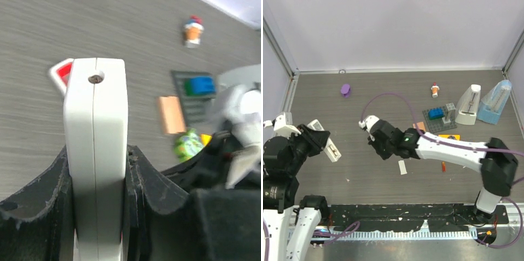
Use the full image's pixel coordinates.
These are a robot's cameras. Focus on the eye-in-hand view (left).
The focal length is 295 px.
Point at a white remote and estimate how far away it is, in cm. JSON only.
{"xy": [94, 111], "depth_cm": 8.7}
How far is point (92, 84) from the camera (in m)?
0.094
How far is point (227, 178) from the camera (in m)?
0.251
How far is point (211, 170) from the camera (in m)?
0.258
